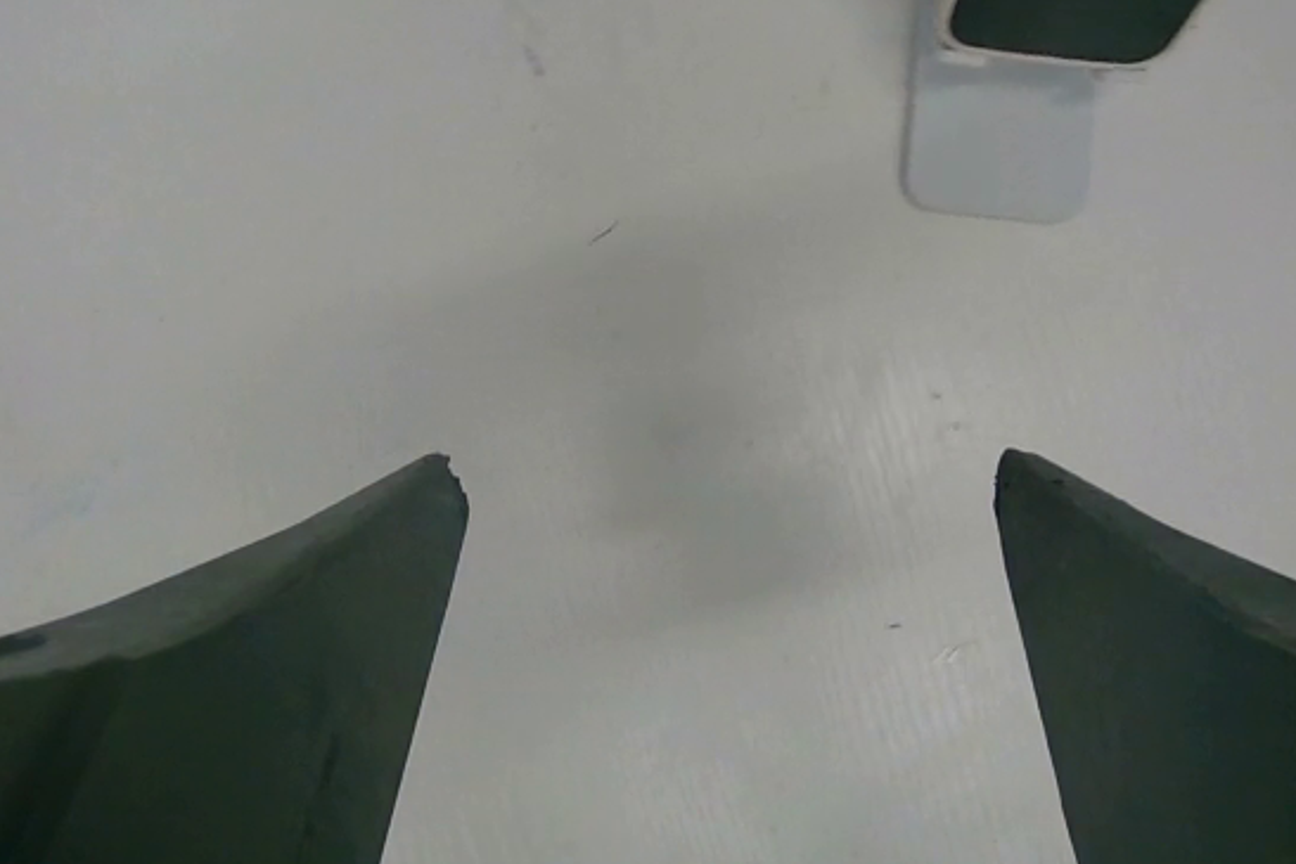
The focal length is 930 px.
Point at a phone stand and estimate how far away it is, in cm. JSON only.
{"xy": [1001, 126], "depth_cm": 33.0}
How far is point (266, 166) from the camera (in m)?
0.33
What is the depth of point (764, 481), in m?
0.33
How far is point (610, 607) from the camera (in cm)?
32.6
